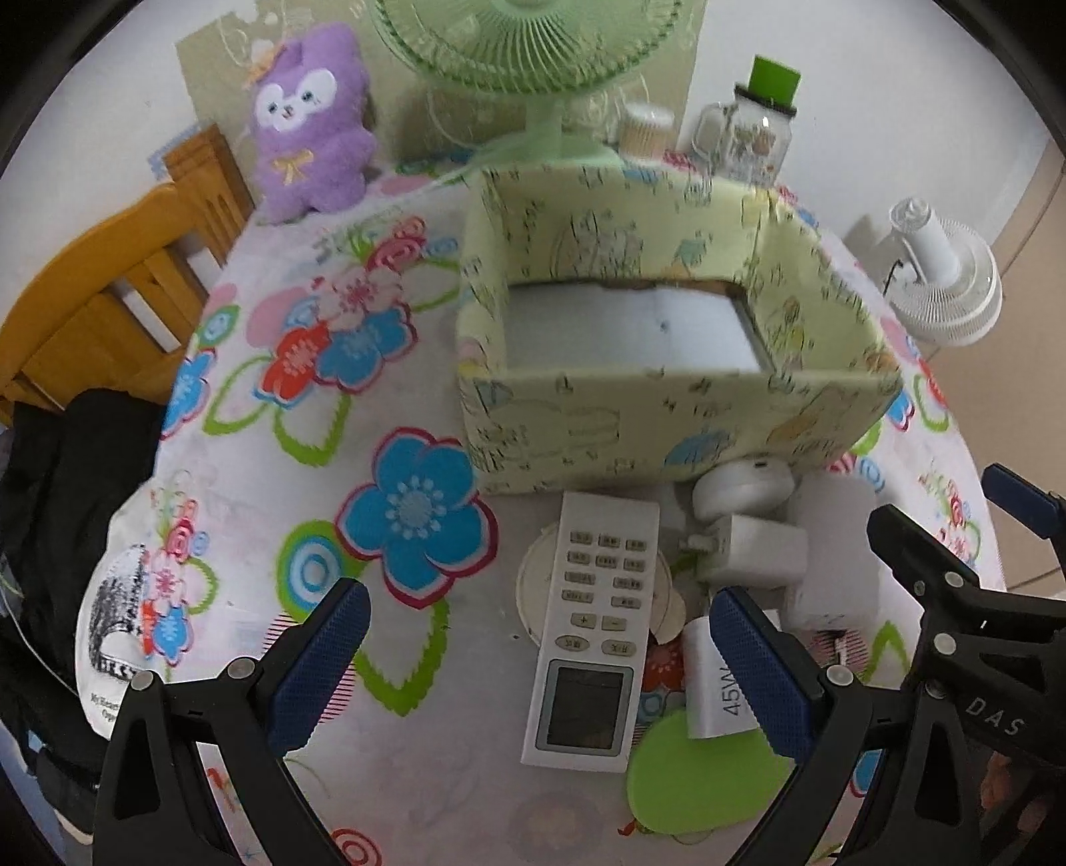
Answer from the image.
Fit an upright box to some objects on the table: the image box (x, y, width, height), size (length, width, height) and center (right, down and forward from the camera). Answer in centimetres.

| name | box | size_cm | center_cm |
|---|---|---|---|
| yellow fabric box | [457, 165, 445, 329] | [19.9, 16.3, 9.8] | [7.1, -6.2, 20.1] |

